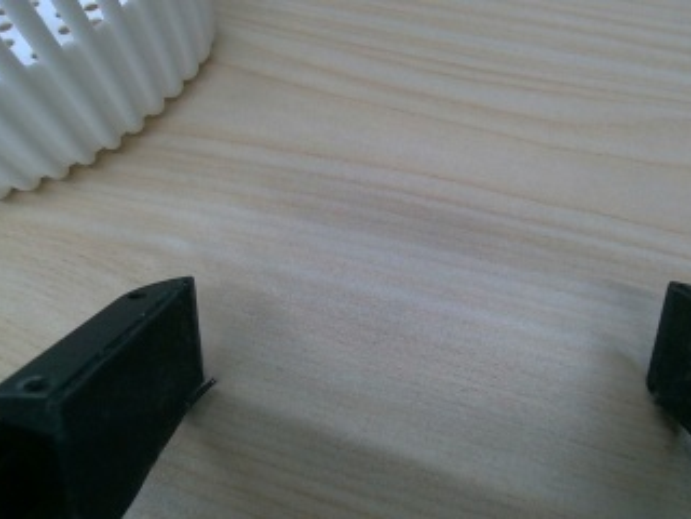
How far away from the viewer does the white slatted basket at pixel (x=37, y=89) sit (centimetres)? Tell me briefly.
15.2 cm from the camera.
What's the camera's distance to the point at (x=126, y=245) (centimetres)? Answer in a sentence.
I'd say 16.6 cm.
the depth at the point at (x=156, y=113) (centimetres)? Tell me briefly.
About 18.4 cm from the camera.
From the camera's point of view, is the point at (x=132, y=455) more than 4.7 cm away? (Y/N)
Y
